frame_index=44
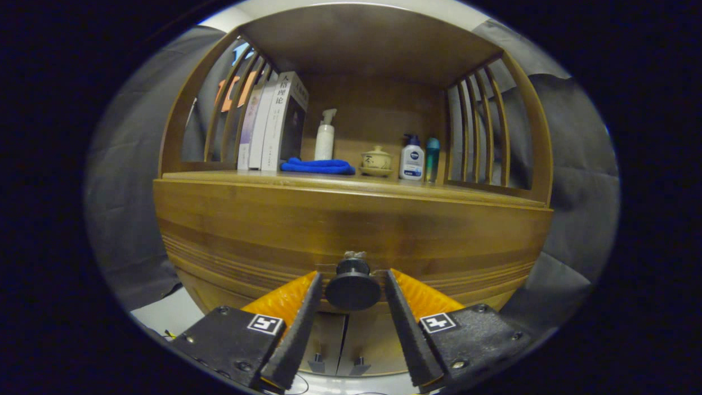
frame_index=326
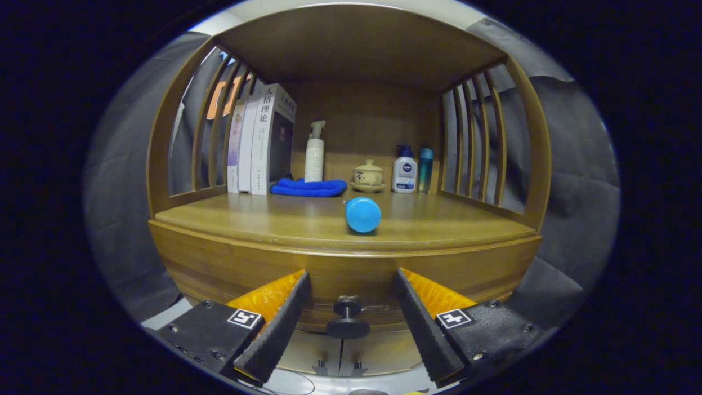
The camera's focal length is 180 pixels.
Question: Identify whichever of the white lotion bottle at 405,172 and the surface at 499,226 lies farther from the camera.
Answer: The white lotion bottle at 405,172.

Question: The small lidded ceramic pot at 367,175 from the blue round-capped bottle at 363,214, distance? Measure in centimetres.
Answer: 27.6 cm.

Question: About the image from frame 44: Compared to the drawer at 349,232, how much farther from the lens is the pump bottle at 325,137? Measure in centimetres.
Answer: 29.3 cm.

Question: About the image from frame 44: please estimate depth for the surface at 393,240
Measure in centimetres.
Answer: 14.0 cm.

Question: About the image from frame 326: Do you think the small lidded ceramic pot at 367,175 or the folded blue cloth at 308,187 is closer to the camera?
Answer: The folded blue cloth.

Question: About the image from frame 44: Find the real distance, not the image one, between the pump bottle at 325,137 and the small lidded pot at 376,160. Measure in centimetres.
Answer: 14.8 cm.

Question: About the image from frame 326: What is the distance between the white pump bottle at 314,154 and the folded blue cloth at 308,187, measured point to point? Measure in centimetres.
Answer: 12.9 cm.

